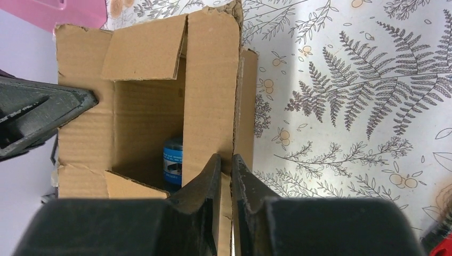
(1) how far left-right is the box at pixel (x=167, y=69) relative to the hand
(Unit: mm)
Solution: left 42mm
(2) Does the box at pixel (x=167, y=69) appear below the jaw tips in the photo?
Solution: no
